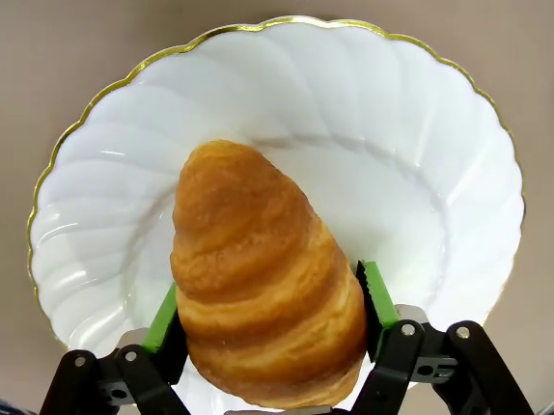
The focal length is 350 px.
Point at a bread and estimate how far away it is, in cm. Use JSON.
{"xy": [269, 294], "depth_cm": 9.8}
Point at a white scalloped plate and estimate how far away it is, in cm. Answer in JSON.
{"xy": [396, 149], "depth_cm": 11.1}
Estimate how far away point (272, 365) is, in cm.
9.9
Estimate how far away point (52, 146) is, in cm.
11.4
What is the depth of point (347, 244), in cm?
13.2
